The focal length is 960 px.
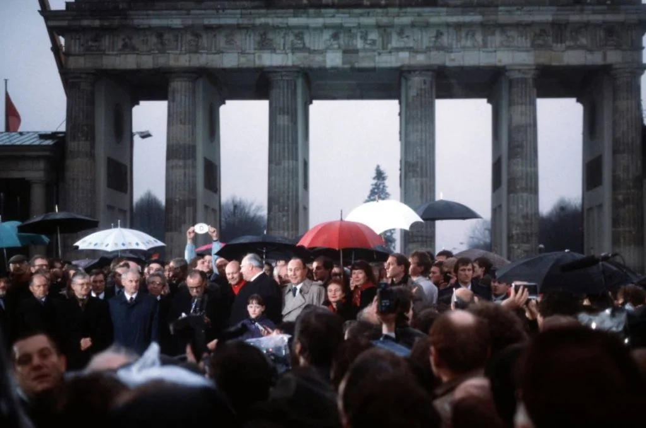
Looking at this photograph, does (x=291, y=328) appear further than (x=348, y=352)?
Yes

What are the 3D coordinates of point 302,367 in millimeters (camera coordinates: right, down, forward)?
(-106, 793, 4941)

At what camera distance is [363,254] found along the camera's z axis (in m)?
19.2

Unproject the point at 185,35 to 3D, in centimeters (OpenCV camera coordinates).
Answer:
(-688, -891, 4788)

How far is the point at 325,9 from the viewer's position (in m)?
46.8

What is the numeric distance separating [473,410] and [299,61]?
4442 centimetres

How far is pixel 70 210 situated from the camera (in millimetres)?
47594

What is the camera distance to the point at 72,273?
1506 centimetres

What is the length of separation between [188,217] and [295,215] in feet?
17.3

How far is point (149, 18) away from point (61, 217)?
26755 millimetres

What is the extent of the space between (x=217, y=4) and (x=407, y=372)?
4474 centimetres

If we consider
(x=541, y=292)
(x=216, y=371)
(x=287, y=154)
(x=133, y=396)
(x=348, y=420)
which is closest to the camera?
(x=133, y=396)

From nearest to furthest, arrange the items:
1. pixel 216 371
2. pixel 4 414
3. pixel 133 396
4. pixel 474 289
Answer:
pixel 4 414
pixel 133 396
pixel 216 371
pixel 474 289

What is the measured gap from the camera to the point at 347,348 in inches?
234

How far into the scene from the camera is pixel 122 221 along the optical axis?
173 ft

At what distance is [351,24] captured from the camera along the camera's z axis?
4709 centimetres

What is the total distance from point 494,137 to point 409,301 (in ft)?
153

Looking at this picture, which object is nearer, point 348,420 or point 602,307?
point 348,420

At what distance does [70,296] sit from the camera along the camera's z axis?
1457cm

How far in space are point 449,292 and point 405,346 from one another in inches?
281

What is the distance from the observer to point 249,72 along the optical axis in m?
48.8

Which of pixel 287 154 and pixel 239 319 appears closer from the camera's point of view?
pixel 239 319

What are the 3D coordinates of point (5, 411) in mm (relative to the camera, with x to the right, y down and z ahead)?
(-770, 480, 2332)
